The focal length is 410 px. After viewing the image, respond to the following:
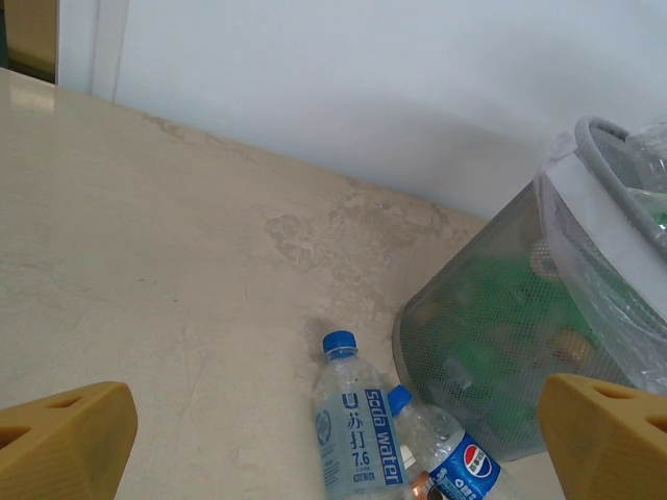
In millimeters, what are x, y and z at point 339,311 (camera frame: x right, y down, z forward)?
(11, 73, 463)

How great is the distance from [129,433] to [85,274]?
304mm

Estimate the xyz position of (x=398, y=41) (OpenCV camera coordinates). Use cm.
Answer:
(8.7, -25.8, 50.4)

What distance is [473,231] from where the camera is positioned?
723 mm

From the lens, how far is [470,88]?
1.859ft

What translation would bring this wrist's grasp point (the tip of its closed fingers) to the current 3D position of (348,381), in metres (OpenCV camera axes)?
(0.016, 0.082, 0.259)

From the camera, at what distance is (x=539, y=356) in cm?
31.4

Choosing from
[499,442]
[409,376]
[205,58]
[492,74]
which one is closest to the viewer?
[499,442]

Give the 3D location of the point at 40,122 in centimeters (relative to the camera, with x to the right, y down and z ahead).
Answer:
(-30.3, -13.1, 42.0)

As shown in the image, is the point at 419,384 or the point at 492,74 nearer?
the point at 419,384

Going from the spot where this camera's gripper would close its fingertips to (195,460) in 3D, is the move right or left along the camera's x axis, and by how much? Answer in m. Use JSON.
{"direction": "left", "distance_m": 0.102}

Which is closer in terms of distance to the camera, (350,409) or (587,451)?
(587,451)

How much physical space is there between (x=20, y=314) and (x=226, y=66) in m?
0.357

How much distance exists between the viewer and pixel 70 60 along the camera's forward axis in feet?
1.543

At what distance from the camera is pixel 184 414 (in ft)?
1.052

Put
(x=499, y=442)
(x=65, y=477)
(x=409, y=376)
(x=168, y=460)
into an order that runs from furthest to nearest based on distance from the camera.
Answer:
(x=409, y=376) → (x=499, y=442) → (x=168, y=460) → (x=65, y=477)

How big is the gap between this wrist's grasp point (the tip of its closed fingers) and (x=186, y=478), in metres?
0.265

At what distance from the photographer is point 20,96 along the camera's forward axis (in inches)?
16.88

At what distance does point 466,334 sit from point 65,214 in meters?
0.390

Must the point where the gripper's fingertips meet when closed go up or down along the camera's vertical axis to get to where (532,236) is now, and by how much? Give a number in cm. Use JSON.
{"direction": "up", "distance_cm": 4.3}

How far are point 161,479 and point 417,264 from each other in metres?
0.415

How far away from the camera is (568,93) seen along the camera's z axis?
590 mm

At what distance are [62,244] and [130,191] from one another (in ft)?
0.307

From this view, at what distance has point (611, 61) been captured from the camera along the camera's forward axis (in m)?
0.558

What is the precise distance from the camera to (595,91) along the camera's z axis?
23.29 inches

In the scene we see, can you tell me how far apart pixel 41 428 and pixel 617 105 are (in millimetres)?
775
